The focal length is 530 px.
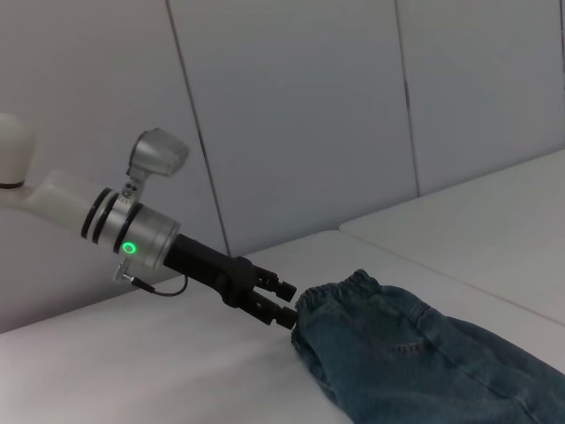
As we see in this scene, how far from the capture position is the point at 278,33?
2.756 ft

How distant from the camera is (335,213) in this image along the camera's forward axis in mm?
971

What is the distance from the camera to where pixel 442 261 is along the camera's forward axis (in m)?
0.732

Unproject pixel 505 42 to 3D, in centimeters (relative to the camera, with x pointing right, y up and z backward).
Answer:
(40.0, 31.5, -99.5)

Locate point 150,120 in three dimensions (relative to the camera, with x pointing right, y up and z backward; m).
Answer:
(-0.205, 0.139, -0.799)

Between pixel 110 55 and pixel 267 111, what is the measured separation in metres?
0.249

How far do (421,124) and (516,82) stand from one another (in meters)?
0.216

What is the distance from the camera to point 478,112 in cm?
101.4

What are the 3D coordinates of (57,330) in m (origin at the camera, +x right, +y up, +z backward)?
(-0.330, -0.168, -0.775)

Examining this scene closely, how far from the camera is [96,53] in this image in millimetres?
752

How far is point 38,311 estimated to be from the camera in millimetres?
820

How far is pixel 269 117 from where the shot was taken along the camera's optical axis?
870 mm

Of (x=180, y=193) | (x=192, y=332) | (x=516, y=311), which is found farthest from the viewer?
(x=180, y=193)

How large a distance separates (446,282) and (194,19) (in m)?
0.512

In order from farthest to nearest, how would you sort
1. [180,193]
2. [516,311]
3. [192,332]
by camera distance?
[180,193]
[192,332]
[516,311]

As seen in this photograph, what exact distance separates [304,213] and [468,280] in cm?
35.3

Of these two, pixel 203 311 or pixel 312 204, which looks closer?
pixel 203 311

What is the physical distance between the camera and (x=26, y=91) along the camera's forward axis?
0.731 metres

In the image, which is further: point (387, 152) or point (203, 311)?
point (387, 152)

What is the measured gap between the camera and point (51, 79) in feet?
2.424

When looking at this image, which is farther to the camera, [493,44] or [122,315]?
[493,44]

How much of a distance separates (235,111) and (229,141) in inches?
1.89

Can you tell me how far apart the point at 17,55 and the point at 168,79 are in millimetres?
198
